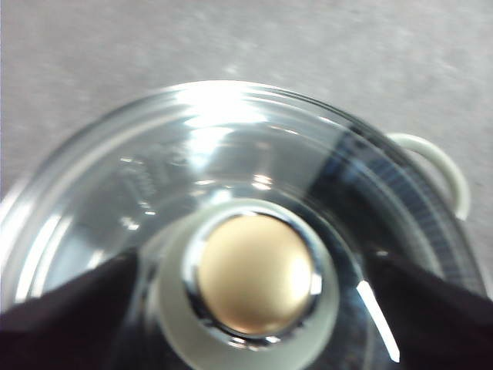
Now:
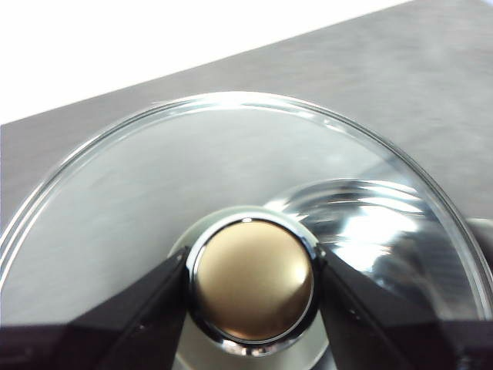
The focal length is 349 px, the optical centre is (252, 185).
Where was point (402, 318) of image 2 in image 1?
on the gripper
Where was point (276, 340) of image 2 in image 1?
moved
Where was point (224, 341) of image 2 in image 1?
moved
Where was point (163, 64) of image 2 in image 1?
out of view
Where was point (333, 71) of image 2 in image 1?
out of view
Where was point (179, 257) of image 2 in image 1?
on the gripper
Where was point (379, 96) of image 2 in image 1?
out of view
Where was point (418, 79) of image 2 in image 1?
out of view
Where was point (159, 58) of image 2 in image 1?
out of view
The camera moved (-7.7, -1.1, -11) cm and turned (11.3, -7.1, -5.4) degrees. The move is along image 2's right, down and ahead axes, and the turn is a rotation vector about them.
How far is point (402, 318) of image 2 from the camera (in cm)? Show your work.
Same point in image 1: it moves with the camera, so can't triangulate
Depth by eye ≈ 6.6 cm
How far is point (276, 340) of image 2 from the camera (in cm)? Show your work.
Same point in image 1: it moved, so can't triangulate
Depth by eye ≈ 9.4 cm
